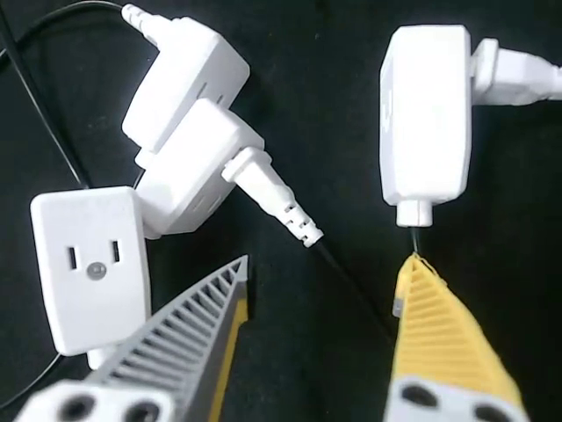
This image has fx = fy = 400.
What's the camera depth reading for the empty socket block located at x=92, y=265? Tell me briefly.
It's 120 mm away.
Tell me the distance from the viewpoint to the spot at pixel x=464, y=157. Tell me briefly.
Somewhere near 103 mm.
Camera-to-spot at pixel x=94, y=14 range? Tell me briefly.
195 mm.
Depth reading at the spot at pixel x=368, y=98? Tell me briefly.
145 mm from the camera.
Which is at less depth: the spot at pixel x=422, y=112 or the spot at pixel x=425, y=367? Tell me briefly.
The closer one is the spot at pixel x=425, y=367.
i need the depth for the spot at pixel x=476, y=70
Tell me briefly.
That's 112 mm.
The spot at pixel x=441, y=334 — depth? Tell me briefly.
91 mm or so.
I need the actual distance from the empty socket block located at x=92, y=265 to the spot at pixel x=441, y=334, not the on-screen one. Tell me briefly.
Straight line: 97 mm.
